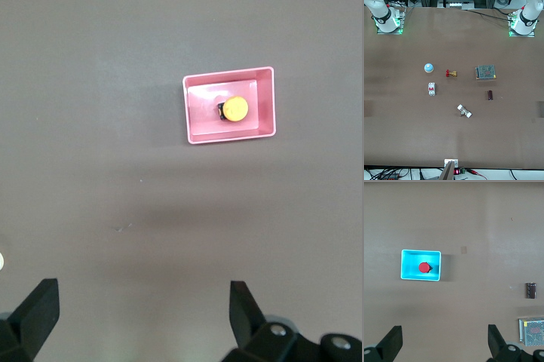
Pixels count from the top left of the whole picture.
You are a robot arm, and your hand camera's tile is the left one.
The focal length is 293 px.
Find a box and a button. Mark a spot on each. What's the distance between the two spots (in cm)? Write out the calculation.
Box: pixel (267, 98), depth ≈ 49.0 cm
Button: pixel (235, 109), depth ≈ 45.7 cm
Offset in the image plane ≈ 6.7 cm
Depth offset = 49.0 − 45.7 = 3.3 cm
Total distance = √(offset in the image plane² + depth offset²) = √(6.7² + 3.3²) = 7.5 cm
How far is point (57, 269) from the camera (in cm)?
61.7
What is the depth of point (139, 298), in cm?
62.5
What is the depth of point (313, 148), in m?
0.549
